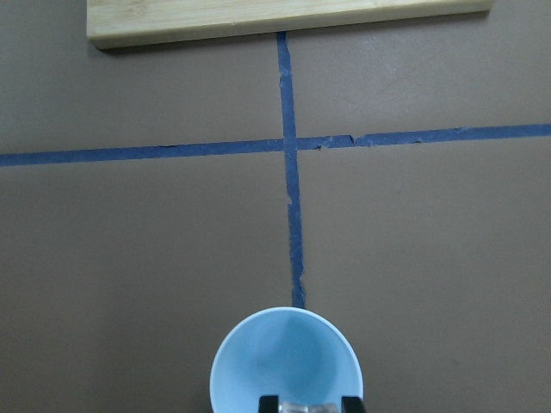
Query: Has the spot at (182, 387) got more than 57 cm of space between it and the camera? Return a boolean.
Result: false
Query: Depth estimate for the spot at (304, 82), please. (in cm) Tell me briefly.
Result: Estimated at 31.8 cm.
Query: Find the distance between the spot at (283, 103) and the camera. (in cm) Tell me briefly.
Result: 31.6 cm, roughly.
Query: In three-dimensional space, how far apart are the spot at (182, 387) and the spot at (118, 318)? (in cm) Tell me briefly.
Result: Roughly 6.8 cm.
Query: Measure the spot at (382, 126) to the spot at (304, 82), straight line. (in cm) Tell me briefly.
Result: About 7.1 cm.
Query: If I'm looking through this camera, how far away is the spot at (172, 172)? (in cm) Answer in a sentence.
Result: Its depth is about 30.9 cm.
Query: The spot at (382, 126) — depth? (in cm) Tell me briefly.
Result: Somewhere near 31.0 cm.
